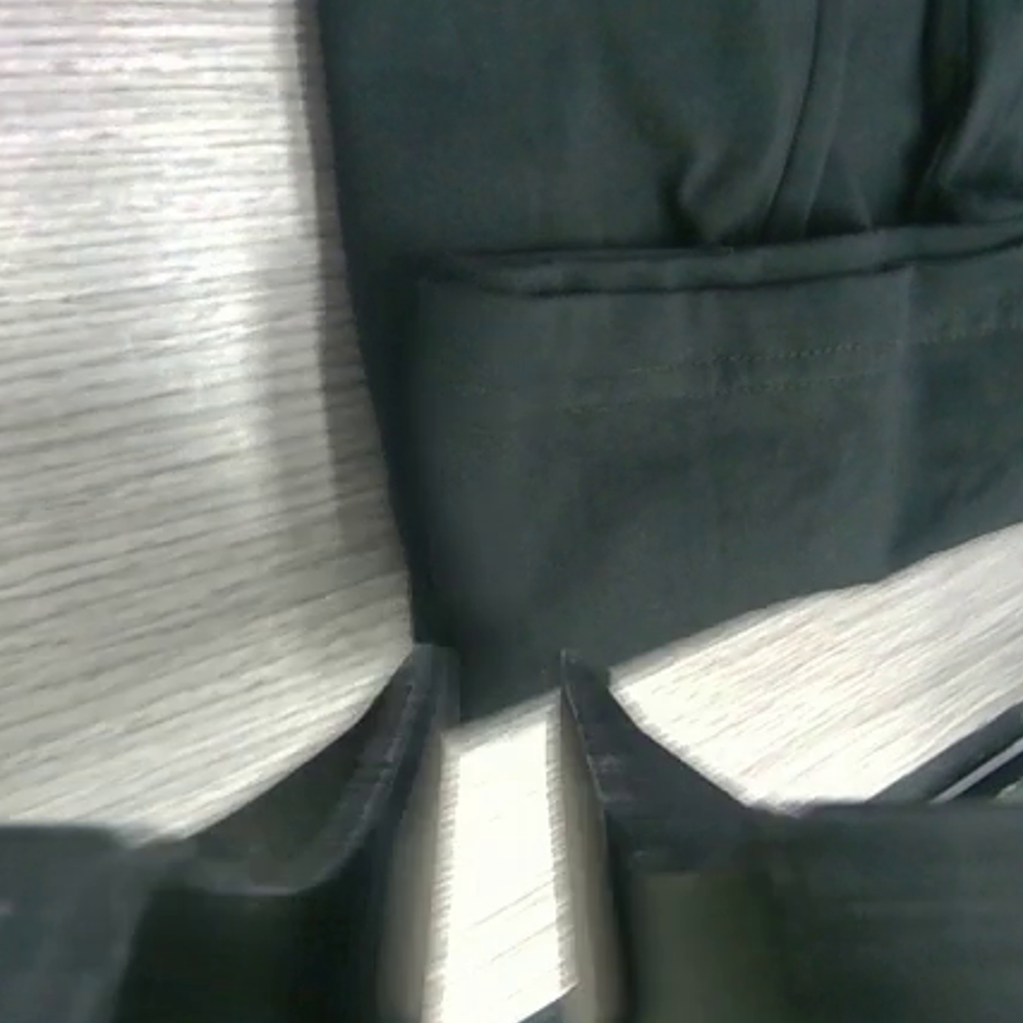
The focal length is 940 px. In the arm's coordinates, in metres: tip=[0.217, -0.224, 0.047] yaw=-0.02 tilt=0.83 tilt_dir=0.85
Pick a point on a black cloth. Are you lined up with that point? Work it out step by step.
Black cloth: at (760, 286)
Spot straight below the gripper: (387, 608)
Offset right in the image ≈ 0.084 m
Offset up in the image ≈ 0.059 m
Image right, in the arm's axes = (cos(yaw), sin(yaw)) = (cos(-0.02), sin(-0.02)) = (1.000, -0.020)
Image up, in the arm's axes = (-sin(yaw), cos(yaw)) = (0.020, 1.000)
Move = offset right × image right + offset up × image up = 0.084 × (1.000, -0.020) + 0.059 × (0.020, 1.000) = (0.085, 0.057) m
Goal = tip + move = (0.217, -0.224) + (0.085, 0.057) = (0.302, -0.167) m
Distance to move = √(0.085² + 0.057²) = 0.102 m
Lined up (within 0.02 m)? 0.102 ≥ 0.02, so no
